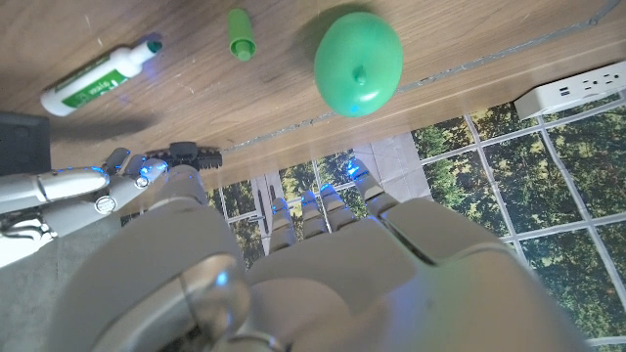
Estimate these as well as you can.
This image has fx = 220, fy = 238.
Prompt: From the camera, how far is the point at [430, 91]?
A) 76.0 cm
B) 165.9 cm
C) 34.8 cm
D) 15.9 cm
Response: C)

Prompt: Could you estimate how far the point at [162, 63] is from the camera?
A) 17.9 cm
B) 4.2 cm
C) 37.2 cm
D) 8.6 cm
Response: A)

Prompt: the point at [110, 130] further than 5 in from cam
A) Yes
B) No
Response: A)

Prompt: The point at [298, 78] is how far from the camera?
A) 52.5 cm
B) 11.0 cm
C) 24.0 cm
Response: C)

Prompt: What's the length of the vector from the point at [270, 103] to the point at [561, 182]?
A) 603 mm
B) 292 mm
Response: A)

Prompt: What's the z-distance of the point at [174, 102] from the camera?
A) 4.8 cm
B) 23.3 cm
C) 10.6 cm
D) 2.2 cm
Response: B)

